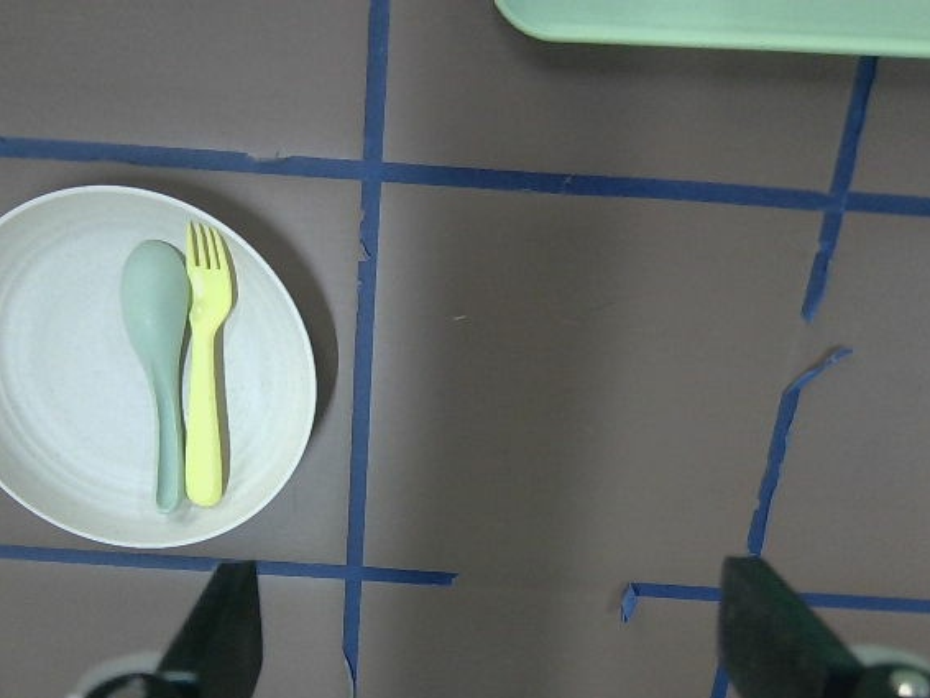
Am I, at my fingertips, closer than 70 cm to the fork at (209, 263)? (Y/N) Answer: Y
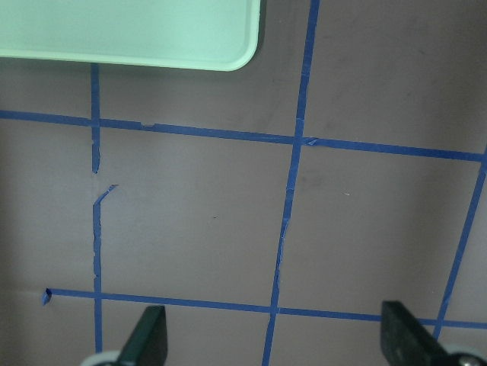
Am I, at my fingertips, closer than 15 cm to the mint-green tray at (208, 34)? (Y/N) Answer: N
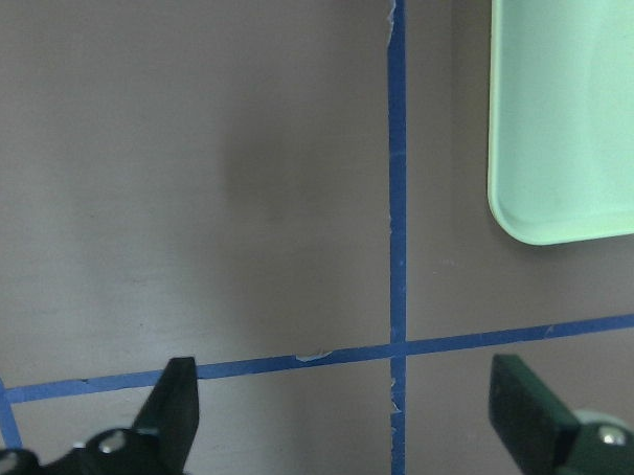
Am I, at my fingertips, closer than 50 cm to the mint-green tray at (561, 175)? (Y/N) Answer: Y
